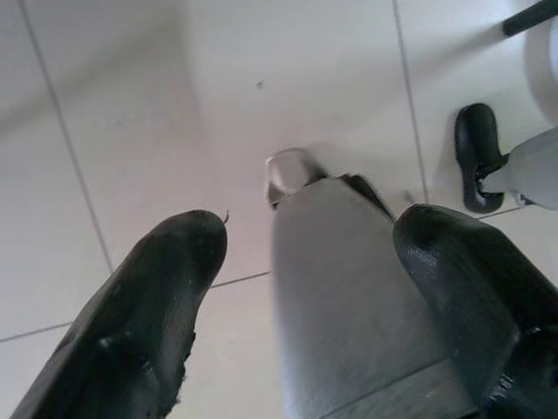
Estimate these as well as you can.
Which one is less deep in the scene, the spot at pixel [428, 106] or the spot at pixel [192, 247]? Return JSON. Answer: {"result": "spot at pixel [192, 247]"}
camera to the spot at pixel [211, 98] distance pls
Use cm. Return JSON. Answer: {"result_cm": 61}
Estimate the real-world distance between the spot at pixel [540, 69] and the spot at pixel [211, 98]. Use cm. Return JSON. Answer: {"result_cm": 60}
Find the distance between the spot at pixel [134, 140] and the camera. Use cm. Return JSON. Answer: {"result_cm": 62}
